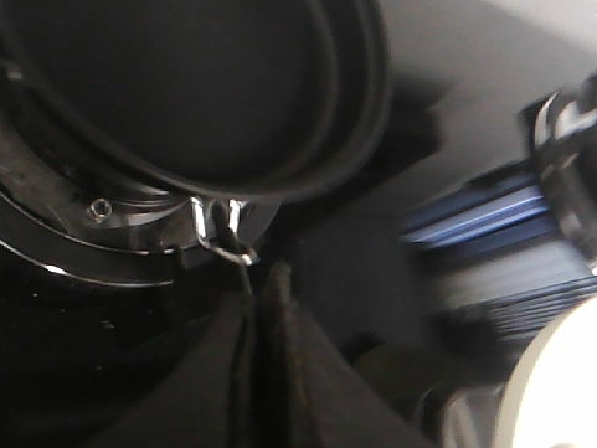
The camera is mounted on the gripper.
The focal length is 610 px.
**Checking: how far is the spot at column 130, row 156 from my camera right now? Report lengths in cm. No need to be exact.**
about 17 centimetres

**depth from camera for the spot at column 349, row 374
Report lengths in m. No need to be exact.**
about 0.09 metres

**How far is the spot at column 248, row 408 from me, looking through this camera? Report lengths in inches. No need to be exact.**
about 4 inches

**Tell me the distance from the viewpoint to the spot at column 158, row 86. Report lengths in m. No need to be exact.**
about 0.21 metres

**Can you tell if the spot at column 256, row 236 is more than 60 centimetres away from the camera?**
no

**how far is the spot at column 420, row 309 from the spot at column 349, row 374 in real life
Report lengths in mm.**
about 262 millimetres

